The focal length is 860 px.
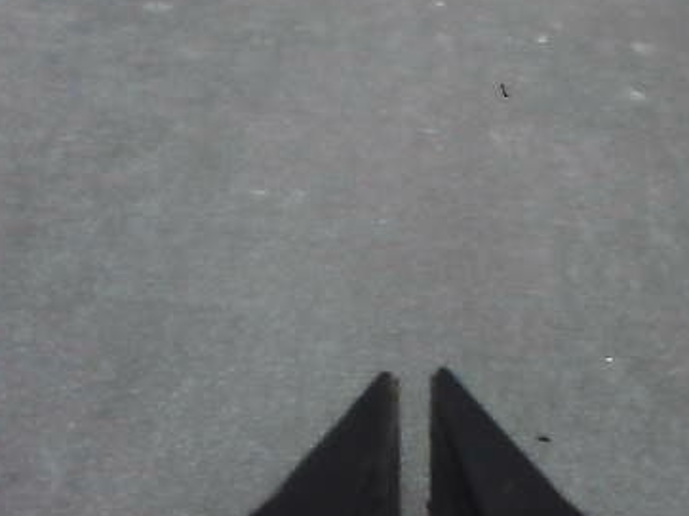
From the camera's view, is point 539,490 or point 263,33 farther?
point 263,33

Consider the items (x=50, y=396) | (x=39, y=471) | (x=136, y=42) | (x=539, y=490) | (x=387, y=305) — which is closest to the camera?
(x=539, y=490)

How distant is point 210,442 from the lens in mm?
266

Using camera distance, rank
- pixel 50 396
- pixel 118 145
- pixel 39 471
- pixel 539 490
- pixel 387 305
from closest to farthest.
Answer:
pixel 539 490 < pixel 39 471 < pixel 50 396 < pixel 387 305 < pixel 118 145

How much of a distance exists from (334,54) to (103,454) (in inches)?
11.41

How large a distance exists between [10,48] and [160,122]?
4.42 inches

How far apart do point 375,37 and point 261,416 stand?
300 mm

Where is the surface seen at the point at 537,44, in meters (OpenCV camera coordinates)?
(0.118, -0.131, 0.516)

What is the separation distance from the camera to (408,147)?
1.345 ft

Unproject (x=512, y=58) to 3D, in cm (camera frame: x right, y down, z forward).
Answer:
(9.9, -11.8, 49.8)

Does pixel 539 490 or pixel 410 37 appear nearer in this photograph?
pixel 539 490

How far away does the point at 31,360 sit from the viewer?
0.950 ft

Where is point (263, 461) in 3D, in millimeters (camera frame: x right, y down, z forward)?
(-23, 59, 261)

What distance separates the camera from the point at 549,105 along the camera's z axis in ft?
1.482

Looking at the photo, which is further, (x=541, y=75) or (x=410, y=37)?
(x=410, y=37)

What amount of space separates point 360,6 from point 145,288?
0.295m

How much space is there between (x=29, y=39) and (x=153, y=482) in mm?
308

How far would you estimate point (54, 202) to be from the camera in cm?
35.8

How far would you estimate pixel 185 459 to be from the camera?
26.1 centimetres

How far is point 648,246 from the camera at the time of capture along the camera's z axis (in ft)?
1.167

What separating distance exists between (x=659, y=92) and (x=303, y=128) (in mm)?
208

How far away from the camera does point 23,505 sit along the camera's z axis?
0.248 m

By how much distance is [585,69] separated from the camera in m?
0.492
